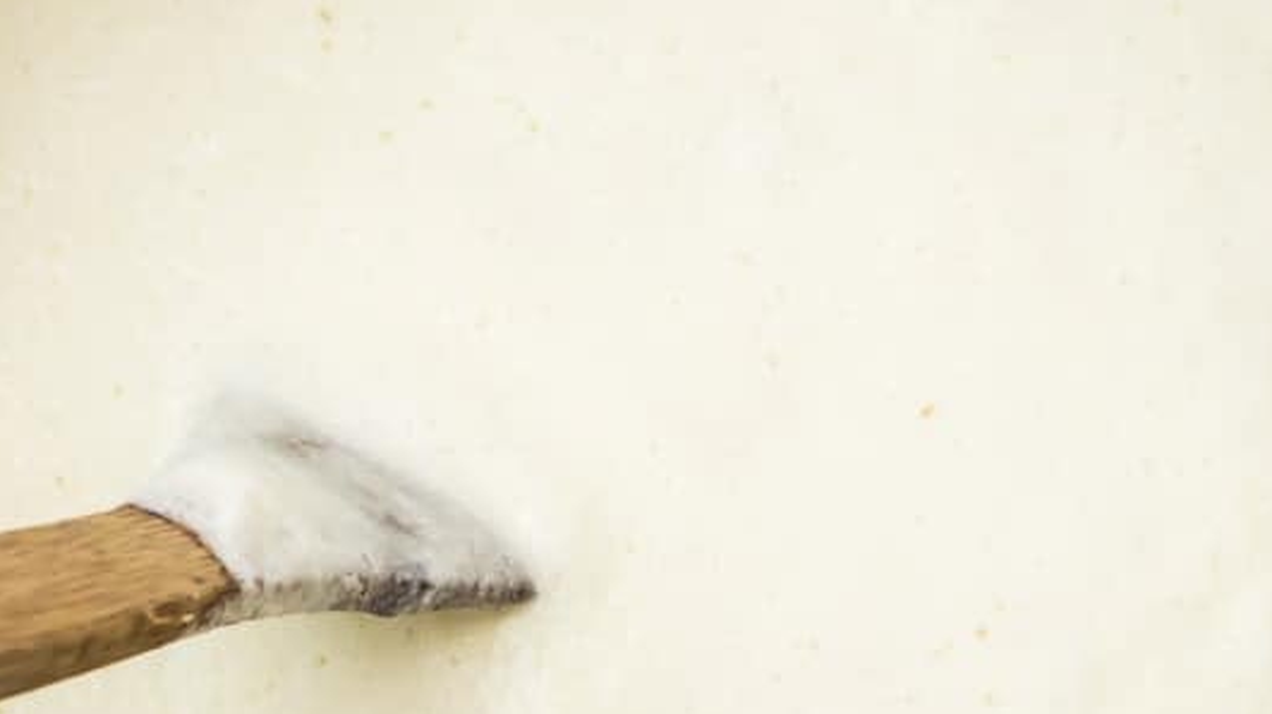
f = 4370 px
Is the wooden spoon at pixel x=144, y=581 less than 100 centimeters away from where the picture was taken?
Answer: Yep
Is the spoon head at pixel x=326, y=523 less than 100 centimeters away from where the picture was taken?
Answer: Yep
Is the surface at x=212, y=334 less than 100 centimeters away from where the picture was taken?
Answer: Yep
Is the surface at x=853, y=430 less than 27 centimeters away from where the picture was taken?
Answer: Nope
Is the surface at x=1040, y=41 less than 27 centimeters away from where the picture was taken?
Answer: Nope
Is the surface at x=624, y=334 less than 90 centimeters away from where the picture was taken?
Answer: Yep
